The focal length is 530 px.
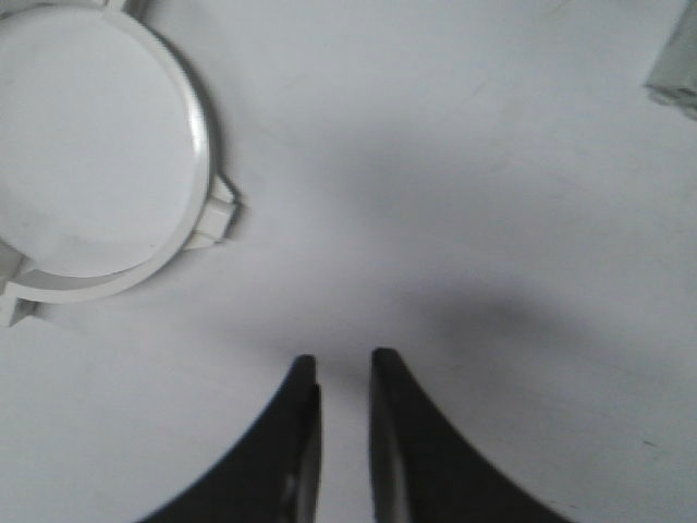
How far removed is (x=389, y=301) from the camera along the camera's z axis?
0.806ft

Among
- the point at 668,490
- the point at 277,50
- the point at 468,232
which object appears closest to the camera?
the point at 277,50

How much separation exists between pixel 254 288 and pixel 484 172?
11.4 centimetres

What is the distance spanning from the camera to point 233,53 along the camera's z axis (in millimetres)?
221

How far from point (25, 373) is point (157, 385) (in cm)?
5.8

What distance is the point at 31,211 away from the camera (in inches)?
9.01

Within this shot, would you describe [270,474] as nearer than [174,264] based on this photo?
Yes

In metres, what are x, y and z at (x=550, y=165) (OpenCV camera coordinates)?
(0.091, -0.037, 0.238)

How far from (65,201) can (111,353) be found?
7.0 centimetres

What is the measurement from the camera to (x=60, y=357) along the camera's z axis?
0.796ft

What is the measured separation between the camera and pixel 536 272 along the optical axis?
0.247 metres

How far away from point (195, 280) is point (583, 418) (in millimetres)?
196

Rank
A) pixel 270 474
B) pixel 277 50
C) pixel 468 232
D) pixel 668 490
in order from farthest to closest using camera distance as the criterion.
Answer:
pixel 668 490 → pixel 468 232 → pixel 277 50 → pixel 270 474

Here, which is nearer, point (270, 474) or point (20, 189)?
point (270, 474)

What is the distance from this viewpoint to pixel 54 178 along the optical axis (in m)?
0.227

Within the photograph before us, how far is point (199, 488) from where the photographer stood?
68mm

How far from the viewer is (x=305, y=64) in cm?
22.3

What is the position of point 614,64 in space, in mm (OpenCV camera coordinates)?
(115, -78, 231)

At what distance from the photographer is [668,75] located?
0.224 meters

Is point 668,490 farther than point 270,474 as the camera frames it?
Yes

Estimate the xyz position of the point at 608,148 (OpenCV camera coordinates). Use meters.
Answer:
(0.116, -0.044, 0.238)

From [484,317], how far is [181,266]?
140mm

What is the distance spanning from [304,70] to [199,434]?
17.2 centimetres
